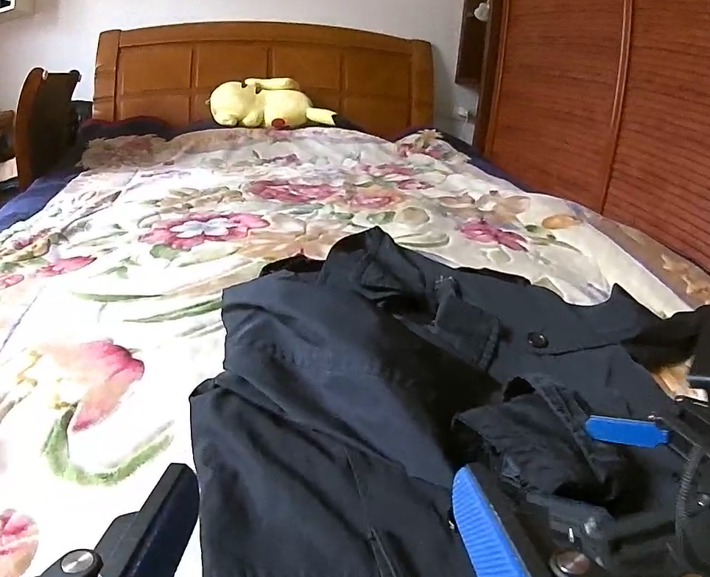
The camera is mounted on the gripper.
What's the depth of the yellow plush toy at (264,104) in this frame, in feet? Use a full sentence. From the look of it, the yellow plush toy at (264,104) is 5.1 feet from the camera.
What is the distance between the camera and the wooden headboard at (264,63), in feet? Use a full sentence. Looking through the camera, the wooden headboard at (264,63) is about 5.5 feet away.
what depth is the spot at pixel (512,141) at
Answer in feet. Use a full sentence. The spot at pixel (512,141) lies at roughly 5.2 feet from the camera.
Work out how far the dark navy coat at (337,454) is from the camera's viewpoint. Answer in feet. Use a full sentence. From the viewpoint of this photo, the dark navy coat at (337,454) is 0.9 feet away.
